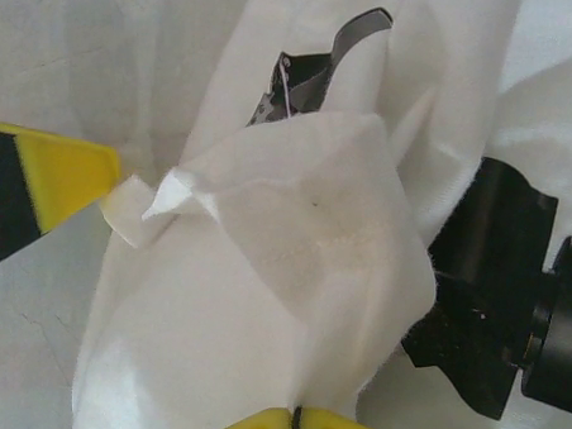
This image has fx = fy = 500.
Compare the depth of the spot at x=93, y=60 and the spot at x=406, y=46; which is closer to the camera?
the spot at x=406, y=46
What depth would a depth sensor at the camera report for the spot at x=419, y=10?
approximately 12.4 centimeters
For this image, determine the depth of the spot at x=310, y=201.
approximately 11.0 centimeters
Could you estimate how far the spot at x=527, y=258 is from the camera?
approximately 11.7 centimeters
Give me the range from the camera to the spot at x=420, y=36.
approximately 12.4 centimeters
How far would I have to move to get from the spot at x=420, y=36 to the spot at x=406, y=46 in a straight line?
approximately 0.4 centimeters
I want to know how far the spot at x=93, y=60 is from the spot at x=310, y=201.
approximately 22.9 centimeters
